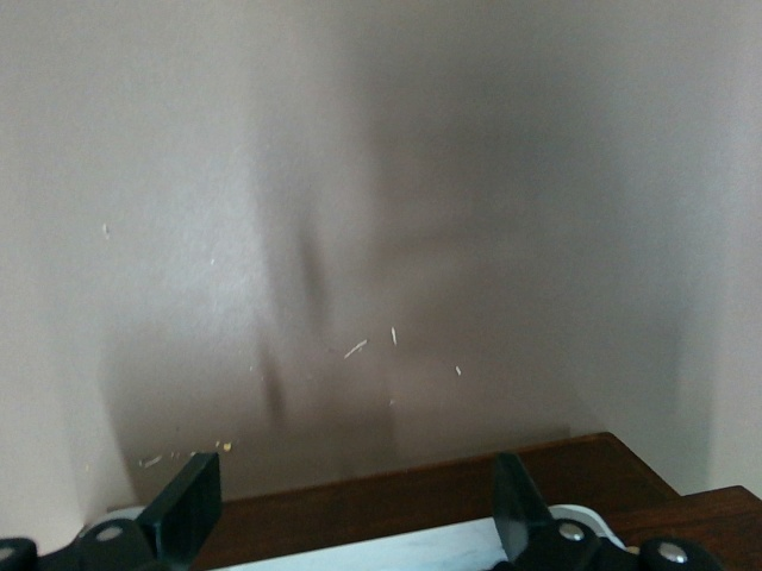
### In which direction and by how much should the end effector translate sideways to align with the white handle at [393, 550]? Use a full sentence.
The off-center distance of the white handle at [393, 550] from the gripper centerline is 0.014 m to the right.

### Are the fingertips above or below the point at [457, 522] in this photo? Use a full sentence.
In the photo, the fingertips are above the point at [457, 522].

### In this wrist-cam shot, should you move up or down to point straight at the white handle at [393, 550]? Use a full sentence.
To line up on the white handle at [393, 550], the camera view shows the gripper should go down.

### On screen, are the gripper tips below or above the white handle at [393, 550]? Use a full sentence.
The gripper tips appear above the white handle at [393, 550] in the photo.

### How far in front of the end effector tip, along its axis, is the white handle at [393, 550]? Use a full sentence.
The approach-axis offset between the TCP and the white handle at [393, 550] is 0.051 m.

